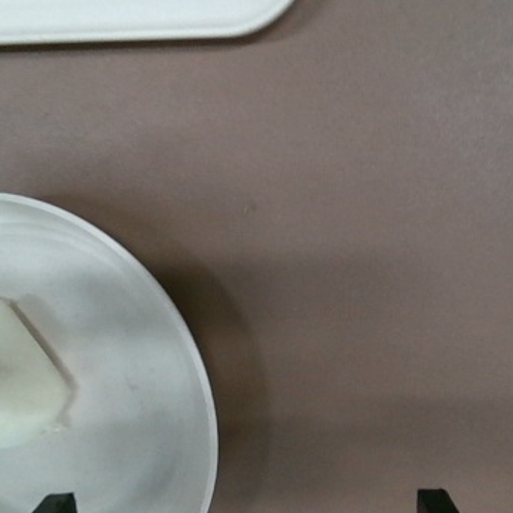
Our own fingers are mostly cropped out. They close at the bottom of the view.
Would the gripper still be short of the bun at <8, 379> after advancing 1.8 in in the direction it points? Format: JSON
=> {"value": true}
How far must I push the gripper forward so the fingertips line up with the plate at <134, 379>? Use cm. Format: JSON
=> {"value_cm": 9.3}
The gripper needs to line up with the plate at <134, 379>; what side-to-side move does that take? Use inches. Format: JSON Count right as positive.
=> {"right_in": -2.2}
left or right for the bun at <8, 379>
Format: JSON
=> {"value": "left"}
